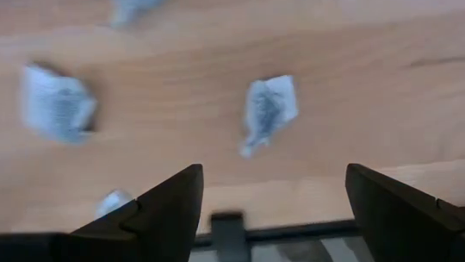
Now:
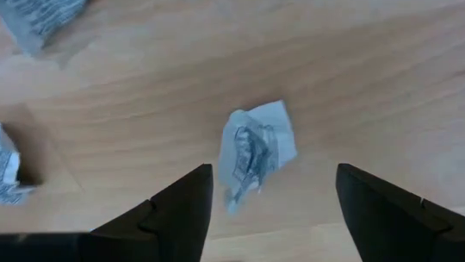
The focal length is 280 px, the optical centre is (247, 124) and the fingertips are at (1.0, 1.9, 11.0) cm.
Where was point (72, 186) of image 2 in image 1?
[123, 133]
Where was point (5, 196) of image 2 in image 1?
[70, 137]
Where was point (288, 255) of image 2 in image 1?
[281, 204]
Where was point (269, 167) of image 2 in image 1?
[277, 123]
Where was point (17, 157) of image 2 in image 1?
[86, 106]
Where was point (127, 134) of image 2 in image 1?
[175, 93]
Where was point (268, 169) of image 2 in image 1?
[277, 124]
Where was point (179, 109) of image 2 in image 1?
[216, 77]
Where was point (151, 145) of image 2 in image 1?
[191, 103]
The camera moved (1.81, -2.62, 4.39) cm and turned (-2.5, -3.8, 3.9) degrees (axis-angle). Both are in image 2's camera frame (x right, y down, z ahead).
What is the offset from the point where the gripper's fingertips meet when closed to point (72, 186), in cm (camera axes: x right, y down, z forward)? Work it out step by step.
Same point in image 1: (123, 133)
Lens distortion: small
Corrected for the turn = (123, 133) rotated by (2.5, 3.8, -3.9) degrees = (145, 128)
Disparity in x = 145 - 72 = 73 px
Pixels from centre = 145 - 247 = -102 px
Depth = (focal length * move right - pixels from centre * move ahead) / disparity = (280 * 1.81 - (-102) * 4.39) / 73 = (506.8 - (-447.78)) / 73 = 954.58 / 73 = 13.1 cm
Right of the camera = (x - centre x) * depth / focal length = (72 - 247) * 13.1 / 280 = -8.2 cm
Down from the camera = (y - centre y) * depth / focal length = (186 - 124) * 13.1 / 280 = 2.9 cm
From the fingertips = (right, down, depth) - fingertips = (-8.2, 2.9, 13.1) - (1.0, 1.9, 11.0) = (-9.2, 1.0, 2.1) cm
Between the fingers? no
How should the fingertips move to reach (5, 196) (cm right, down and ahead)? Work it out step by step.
Same point in image 1: (70, 137)
Lens distortion: small
Corrected for the turn = (70, 137) rotated by (2.5, 3.8, -3.9) degrees = (96, 135)
Disparity in x = 96 - 5 = 91 px
Pixels from centre = 96 - 247 = -151 px
Depth = (focal length * move right - pixels from centre * move ahead) / disparity = (280 * 1.81 - (-151) * 4.39) / 91 = (506.8 - (-662.89)) / 91 = 1169.69 / 91 = 12.9 cm
Right of the camera ≈ -11.3 cm
Down from the camera ≈ 3.4 cm
From the fingertips = (right, down, depth) - fingertips = (-11.3, 3.4, 12.9) - (1.0, 1.9, 11.0) = (-12.3, 1.5, 1.9) cm
Between the fingers? no
